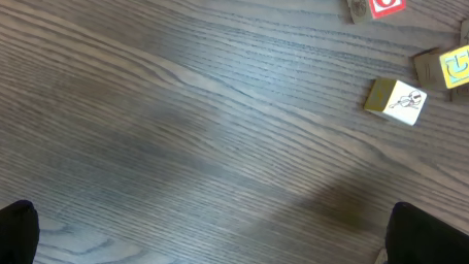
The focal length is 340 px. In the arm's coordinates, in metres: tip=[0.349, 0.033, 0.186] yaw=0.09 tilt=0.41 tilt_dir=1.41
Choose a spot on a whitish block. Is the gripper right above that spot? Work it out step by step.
Whitish block: at (395, 101)
Going straight down, the gripper lands at: (181, 128)
Gap right in the image ≈ 0.173 m
Gap up in the image ≈ 0.026 m
Image right, in the arm's axes = (cos(yaw), sin(yaw)) = (cos(0.09), sin(0.09)) = (0.996, 0.090)
Image up, in the arm's axes = (-sin(yaw), cos(yaw)) = (-0.090, 0.996)
Move = gap right · image right + gap up · image up = 0.173 · (0.996, 0.090) + 0.026 · (-0.090, 0.996) = (0.170, 0.041) m
Goal = tip + move = (0.349, 0.033) + (0.170, 0.041) = (0.519, 0.074) m
Distance to move = √(0.170² + 0.041²) = 0.175 m
Lined up (within 0.02 m)? 0.175 ≥ 0.02, so no
